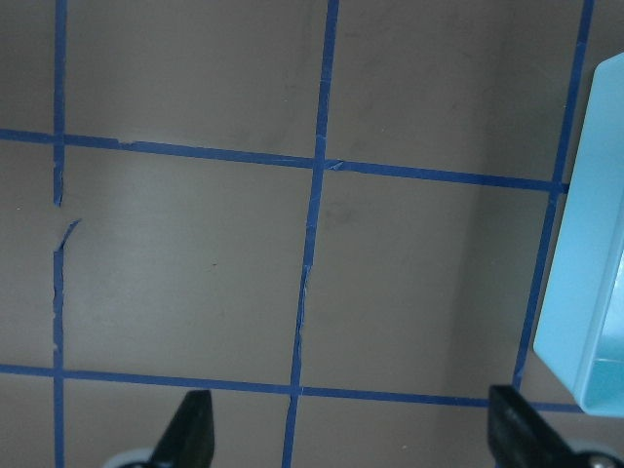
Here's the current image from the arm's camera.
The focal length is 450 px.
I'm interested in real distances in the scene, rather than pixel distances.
Calculate the distance from pixel (90, 175) to pixel (527, 82).
Answer: A straight line from pixel (90, 175) to pixel (527, 82) would be 0.428 m long.
how much further is pixel (112, 216) than pixel (500, 433) from the cam
Answer: Subtracting the depth of pixel (500, 433) from that of pixel (112, 216) gives 0.309 m.
how far apart pixel (112, 216) and pixel (109, 246)
Answer: Measured in 3D, the distance from pixel (112, 216) to pixel (109, 246) is 0.030 m.
Along the viewing direction, how far away is pixel (527, 82)?
Answer: The range from the camera to pixel (527, 82) is 0.432 m.
I want to know how far pixel (90, 175) is from the camera.
Answer: The distance from the camera to pixel (90, 175) is 0.435 m.
how far away is pixel (259, 411) from the camera in this shot
Answer: Measured from the camera, pixel (259, 411) is 0.487 m away.
